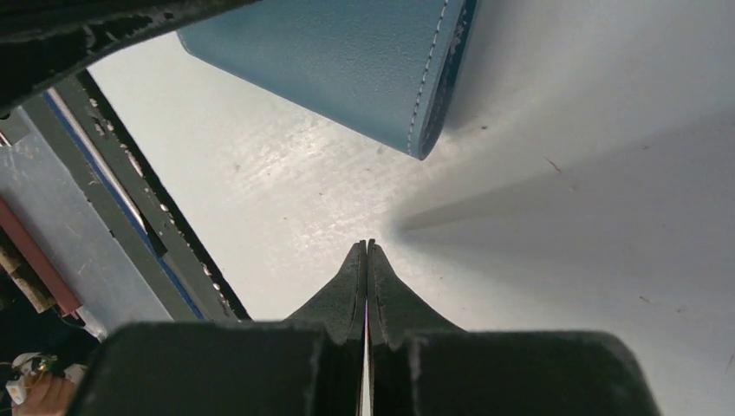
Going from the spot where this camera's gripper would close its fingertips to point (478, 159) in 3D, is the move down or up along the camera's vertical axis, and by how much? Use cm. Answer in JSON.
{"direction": "up", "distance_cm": 3.3}

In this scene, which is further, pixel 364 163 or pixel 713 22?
pixel 364 163

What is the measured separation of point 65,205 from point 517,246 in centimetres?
44.0

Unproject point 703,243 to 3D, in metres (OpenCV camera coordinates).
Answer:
(0.086, 0.009, 0.096)

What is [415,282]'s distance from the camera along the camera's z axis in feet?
0.527

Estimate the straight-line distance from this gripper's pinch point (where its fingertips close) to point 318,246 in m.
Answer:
0.044

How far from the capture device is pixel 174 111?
0.200 meters

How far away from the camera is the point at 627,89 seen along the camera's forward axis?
90 mm

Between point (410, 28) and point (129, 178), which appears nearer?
point (410, 28)

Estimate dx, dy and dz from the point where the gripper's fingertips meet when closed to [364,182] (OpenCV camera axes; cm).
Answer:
(-0.1, -2.7, 0.0)

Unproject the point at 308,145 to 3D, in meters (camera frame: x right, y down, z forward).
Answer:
(-0.026, -0.026, 0.157)

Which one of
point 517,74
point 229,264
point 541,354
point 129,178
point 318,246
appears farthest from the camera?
point 129,178

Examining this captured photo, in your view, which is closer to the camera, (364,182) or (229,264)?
(364,182)

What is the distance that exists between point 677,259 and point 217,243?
234 mm

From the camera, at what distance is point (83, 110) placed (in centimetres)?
25.8

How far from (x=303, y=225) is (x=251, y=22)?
0.096 m

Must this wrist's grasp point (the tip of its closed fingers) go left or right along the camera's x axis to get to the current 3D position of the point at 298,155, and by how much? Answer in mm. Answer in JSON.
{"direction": "left", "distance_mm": 30}

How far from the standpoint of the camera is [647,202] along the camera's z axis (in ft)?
0.323

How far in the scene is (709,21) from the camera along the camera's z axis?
0.254 feet

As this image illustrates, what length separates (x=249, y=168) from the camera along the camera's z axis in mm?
188

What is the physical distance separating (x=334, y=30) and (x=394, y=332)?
0.268 feet

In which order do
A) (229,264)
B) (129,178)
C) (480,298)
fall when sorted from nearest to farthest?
(480,298) → (229,264) → (129,178)

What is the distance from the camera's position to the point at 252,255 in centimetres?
22.6

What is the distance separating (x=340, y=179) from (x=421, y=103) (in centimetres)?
6.5

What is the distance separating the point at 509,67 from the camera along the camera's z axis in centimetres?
10.2

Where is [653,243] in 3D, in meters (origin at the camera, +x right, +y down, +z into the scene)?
(0.078, 0.010, 0.103)
